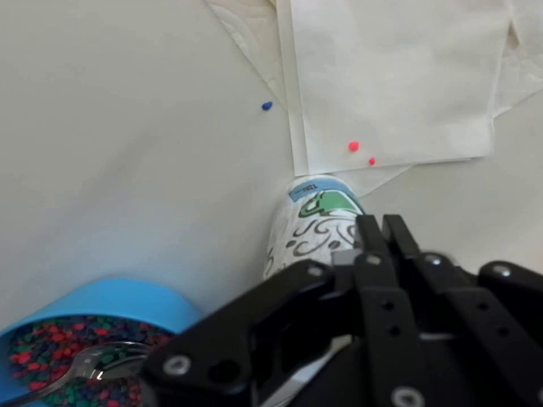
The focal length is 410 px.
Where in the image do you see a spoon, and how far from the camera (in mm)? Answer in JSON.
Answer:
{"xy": [106, 364], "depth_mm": 334}

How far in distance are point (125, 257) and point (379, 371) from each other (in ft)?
0.903

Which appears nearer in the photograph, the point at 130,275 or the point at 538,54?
the point at 538,54

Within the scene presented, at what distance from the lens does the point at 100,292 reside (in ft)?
0.959

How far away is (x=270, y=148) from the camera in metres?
0.276

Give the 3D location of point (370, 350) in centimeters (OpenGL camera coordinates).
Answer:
(2.0, -3.0, -8.3)

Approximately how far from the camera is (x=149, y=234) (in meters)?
0.308

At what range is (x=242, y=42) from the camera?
24.2 cm

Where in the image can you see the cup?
[316, 226]

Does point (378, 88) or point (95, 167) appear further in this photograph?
point (95, 167)

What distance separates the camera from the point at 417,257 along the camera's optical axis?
0.132 meters

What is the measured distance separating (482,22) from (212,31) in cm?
15.6

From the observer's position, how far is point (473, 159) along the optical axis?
0.924ft

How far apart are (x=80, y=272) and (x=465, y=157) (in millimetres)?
294

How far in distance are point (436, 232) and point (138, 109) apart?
0.754 feet

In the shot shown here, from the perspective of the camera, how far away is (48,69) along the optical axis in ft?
0.816

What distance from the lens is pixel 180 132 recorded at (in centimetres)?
26.9

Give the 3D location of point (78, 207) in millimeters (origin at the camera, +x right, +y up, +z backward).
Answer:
(-133, -3, -296)

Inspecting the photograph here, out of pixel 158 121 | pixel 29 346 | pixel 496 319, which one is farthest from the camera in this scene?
pixel 29 346
